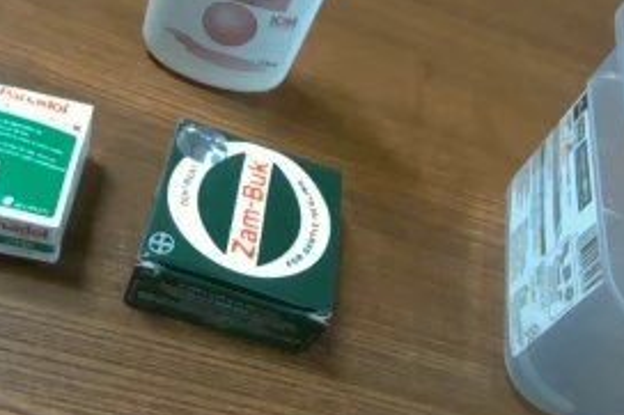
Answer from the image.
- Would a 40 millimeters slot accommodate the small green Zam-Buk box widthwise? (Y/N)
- N
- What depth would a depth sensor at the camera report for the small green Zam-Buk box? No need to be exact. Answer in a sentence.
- The small green Zam-Buk box lies at roughly 232 millimeters from the camera.
